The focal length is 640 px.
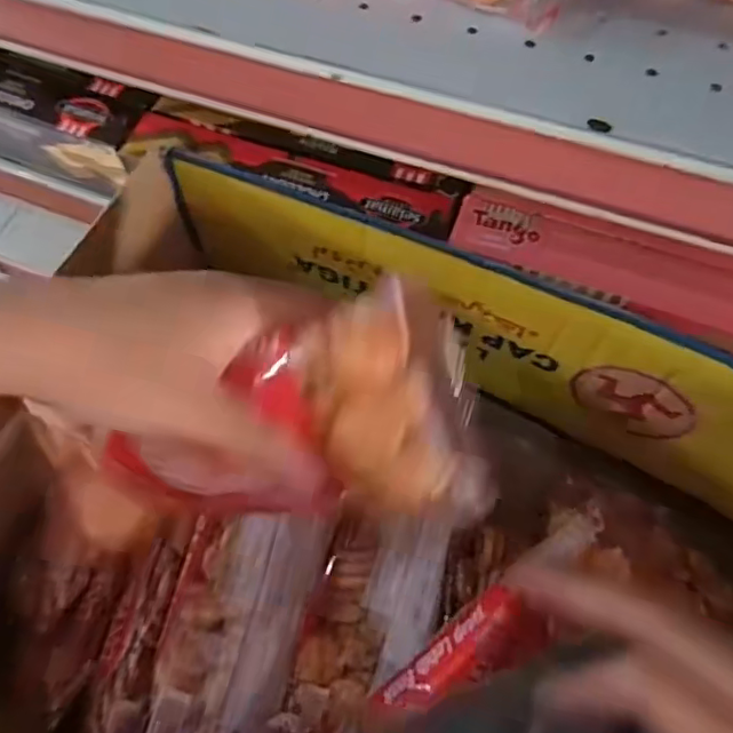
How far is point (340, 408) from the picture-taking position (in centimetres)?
23.2

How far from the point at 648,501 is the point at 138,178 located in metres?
0.357

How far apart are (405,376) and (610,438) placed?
0.779 ft

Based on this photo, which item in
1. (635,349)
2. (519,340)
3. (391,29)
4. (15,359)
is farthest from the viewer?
(519,340)

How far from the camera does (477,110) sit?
0.279 m

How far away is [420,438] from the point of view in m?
0.233

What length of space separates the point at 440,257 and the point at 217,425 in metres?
0.157

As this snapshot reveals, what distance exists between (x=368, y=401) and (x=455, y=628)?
0.468ft

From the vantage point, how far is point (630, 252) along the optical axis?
35.9 cm

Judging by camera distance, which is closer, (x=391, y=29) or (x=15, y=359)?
(x=15, y=359)

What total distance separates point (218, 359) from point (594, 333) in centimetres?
18.8

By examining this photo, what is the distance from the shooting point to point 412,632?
13.70 inches

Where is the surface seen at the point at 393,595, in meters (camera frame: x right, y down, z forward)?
(0.013, 0.116, 0.355)

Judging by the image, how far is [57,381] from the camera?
0.802 ft

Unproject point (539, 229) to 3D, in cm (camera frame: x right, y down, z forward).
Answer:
(9.8, -7.9, 36.5)

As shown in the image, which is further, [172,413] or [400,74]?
[400,74]

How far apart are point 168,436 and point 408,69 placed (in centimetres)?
18.7

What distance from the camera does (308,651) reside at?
34.1cm

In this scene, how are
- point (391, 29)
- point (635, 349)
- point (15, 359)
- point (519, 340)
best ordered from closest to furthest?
point (15, 359) < point (391, 29) < point (635, 349) < point (519, 340)

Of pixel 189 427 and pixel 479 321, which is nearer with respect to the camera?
pixel 189 427

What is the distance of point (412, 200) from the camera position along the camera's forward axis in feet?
1.226

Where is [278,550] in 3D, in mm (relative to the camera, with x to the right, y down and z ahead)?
(-46, 92, 346)

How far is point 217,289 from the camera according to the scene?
23.7 cm
